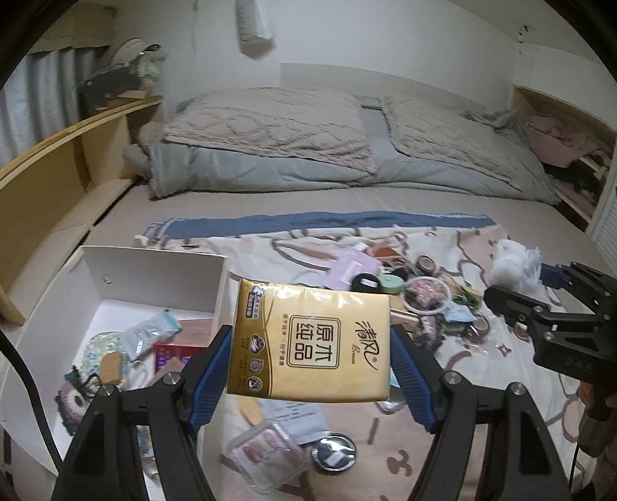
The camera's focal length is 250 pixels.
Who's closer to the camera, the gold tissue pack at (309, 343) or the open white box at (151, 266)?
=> The gold tissue pack is closer.
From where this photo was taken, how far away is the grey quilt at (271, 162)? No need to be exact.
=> Approximately 71 cm.
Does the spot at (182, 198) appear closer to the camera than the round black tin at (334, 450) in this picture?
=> no
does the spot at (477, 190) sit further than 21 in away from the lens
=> yes
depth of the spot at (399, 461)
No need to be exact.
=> Roughly 19 cm.
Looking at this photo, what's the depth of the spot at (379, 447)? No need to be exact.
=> That's 21 cm.
